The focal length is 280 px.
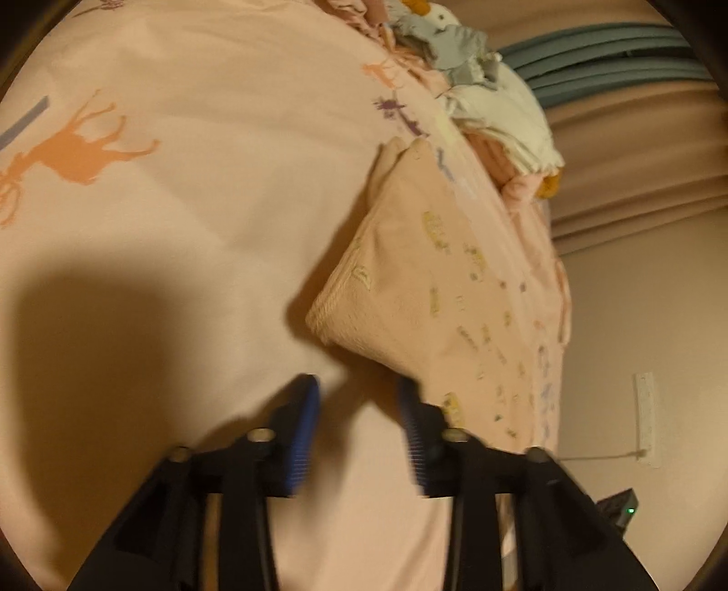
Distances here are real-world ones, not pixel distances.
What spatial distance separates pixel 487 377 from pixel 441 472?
0.192 metres

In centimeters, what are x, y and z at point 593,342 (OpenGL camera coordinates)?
(116.2, -15.7, -105.8)

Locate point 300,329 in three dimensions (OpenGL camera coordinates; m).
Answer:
(-0.026, -0.008, -0.115)

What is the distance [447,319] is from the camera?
0.640 ft

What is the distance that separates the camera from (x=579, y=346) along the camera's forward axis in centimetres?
110.5

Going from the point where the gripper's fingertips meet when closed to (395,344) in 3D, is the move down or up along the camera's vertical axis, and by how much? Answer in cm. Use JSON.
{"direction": "up", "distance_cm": 2.0}

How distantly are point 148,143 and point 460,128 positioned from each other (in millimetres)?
519

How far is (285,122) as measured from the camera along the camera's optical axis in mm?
136

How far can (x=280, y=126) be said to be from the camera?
0.433ft

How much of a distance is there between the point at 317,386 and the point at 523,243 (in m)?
0.684

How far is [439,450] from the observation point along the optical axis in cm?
7.4

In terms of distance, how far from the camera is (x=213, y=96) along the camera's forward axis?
10.0 centimetres

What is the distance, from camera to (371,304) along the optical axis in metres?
0.118

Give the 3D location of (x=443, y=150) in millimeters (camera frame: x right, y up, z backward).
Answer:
(118, 237, -352)

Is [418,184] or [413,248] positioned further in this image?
[418,184]

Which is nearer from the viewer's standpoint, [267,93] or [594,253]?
[267,93]

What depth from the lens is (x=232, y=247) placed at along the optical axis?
0.100 meters

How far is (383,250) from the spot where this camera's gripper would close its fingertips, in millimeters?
67

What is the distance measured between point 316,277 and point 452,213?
176 mm

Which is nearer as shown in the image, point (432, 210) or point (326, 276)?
point (326, 276)

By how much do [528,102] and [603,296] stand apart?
113.4cm

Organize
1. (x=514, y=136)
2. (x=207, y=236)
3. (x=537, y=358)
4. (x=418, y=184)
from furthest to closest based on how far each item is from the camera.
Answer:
(x=537, y=358)
(x=514, y=136)
(x=418, y=184)
(x=207, y=236)

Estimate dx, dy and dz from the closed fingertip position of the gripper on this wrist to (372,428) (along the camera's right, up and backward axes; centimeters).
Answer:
(0.5, -2.4, -0.1)

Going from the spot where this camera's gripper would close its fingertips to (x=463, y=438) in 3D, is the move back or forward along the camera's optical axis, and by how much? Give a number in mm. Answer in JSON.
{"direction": "back", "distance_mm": 54}

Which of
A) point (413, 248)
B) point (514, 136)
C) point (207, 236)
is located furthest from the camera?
point (514, 136)

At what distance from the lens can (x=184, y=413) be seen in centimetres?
7.4

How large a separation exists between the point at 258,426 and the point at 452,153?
1.460 ft
